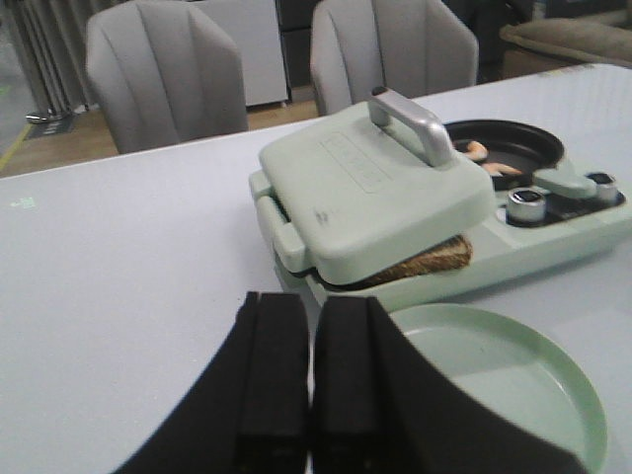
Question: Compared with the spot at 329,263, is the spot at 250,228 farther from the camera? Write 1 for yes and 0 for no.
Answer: 1

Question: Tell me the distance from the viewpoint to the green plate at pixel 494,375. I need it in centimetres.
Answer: In this image, the depth of the green plate at pixel 494,375 is roughly 37.6 cm.

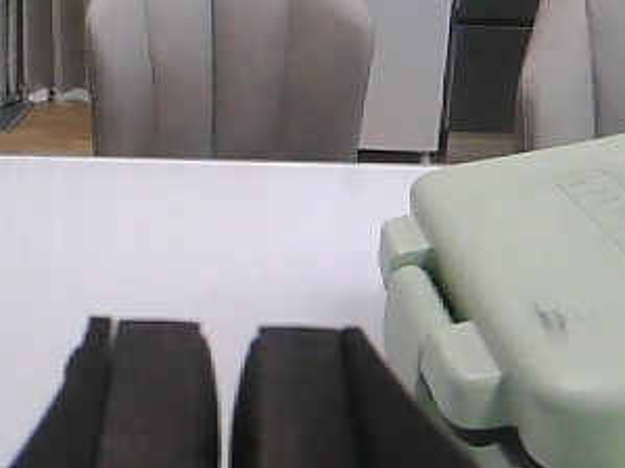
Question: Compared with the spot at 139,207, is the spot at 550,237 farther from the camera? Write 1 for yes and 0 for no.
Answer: 0

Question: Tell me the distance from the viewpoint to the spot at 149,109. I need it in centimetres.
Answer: In this image, the depth of the spot at 149,109 is roughly 170.1 cm.

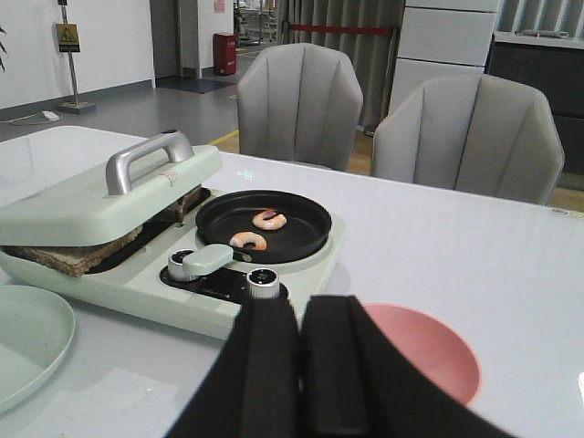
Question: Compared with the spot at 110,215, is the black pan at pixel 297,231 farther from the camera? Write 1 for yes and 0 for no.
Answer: 1

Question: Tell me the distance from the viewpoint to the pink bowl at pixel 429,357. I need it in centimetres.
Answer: In this image, the depth of the pink bowl at pixel 429,357 is roughly 41.9 cm.

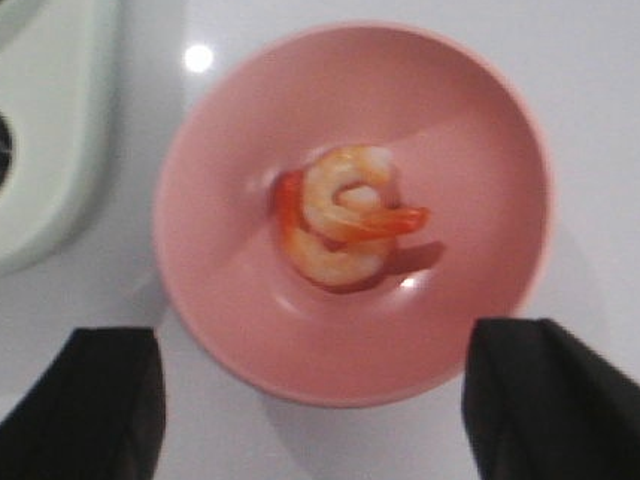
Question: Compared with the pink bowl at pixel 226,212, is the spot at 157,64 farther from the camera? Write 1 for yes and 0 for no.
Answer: 1

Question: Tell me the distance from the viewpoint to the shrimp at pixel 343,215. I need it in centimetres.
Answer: In this image, the depth of the shrimp at pixel 343,215 is roughly 28.4 cm.

